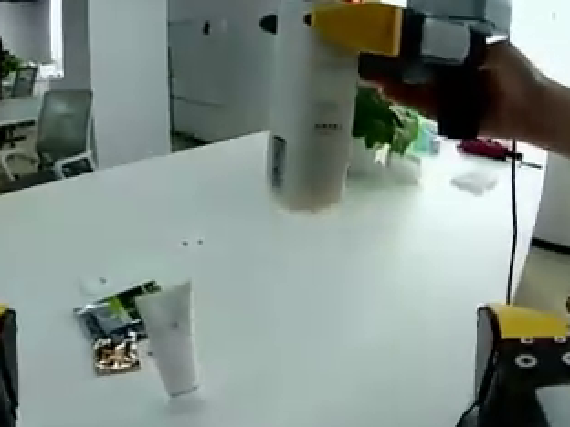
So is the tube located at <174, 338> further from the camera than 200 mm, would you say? Yep.
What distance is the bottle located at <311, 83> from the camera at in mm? 179 mm.
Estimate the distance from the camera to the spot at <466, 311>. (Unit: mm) 596 mm.
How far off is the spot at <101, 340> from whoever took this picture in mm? 505 mm.
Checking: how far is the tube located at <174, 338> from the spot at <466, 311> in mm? 477 mm.
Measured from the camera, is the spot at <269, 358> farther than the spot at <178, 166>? Nope.
